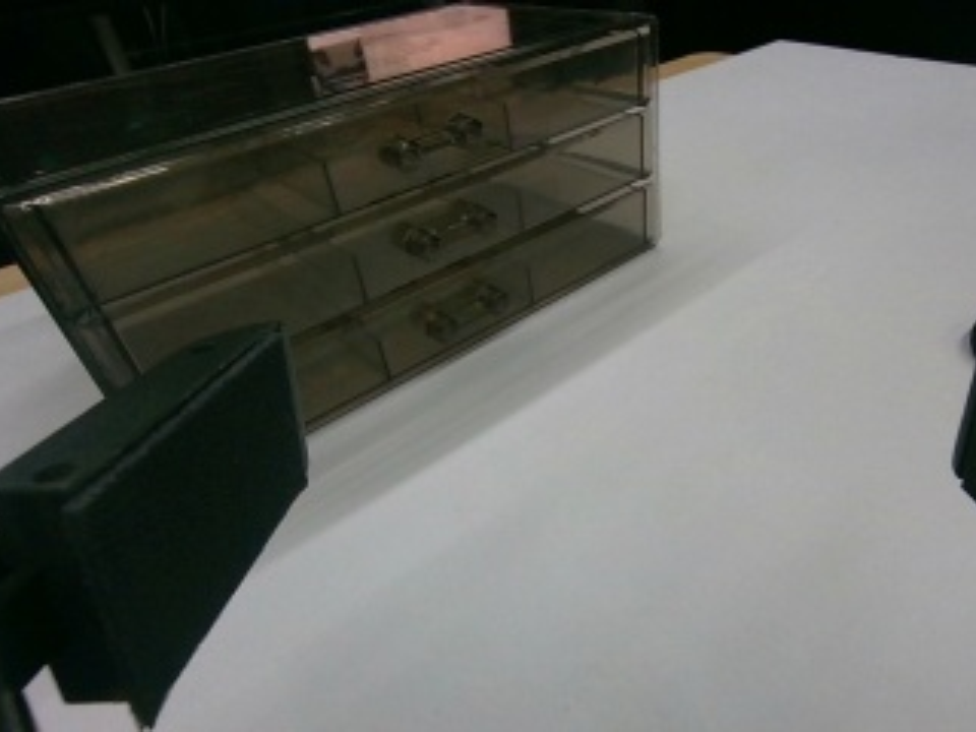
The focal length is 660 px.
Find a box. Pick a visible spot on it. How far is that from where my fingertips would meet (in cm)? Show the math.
Where the fingertips would meet: at (612, 337), depth ≈ 10.8 cm
Box: at (373, 181), depth ≈ 21.7 cm
Ahead = object depth - fingertip depth = 21.7 - 10.8 = 10.9 cm
Right of the fingertips ≈ -7.3 cm
Down from the fingertips ≈ -5.6 cm
Distance = √(ahead² + right² + down²) = √(10.9² + (-7.3)² + (-5.6)²) = 14.3 cm
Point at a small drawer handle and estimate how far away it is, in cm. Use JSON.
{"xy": [404, 150], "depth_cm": 21.1}
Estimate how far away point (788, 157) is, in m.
0.425
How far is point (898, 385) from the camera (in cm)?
23.6
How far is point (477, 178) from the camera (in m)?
0.244
